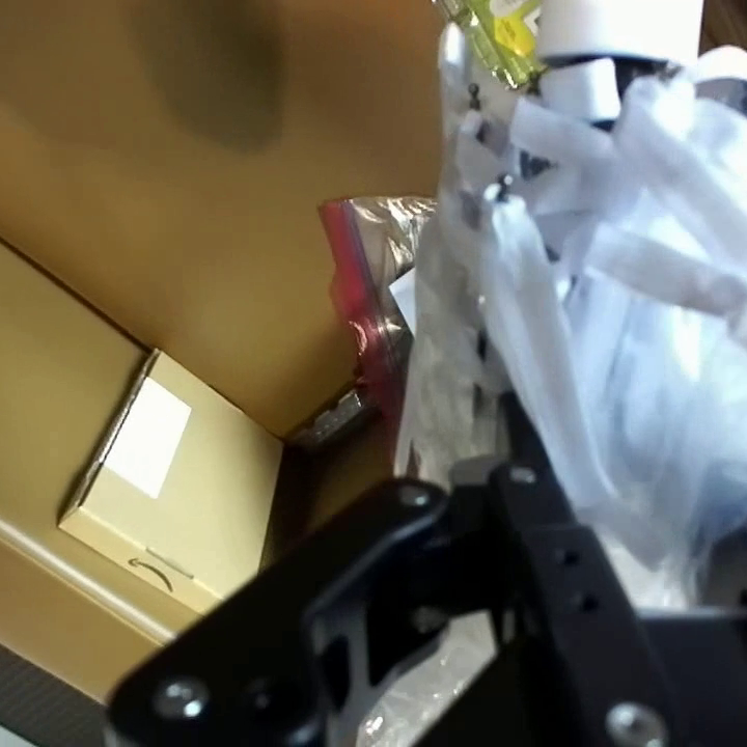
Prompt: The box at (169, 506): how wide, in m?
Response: Around 0.164 metres across.

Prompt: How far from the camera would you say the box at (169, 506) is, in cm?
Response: Its depth is about 62.4 centimetres.

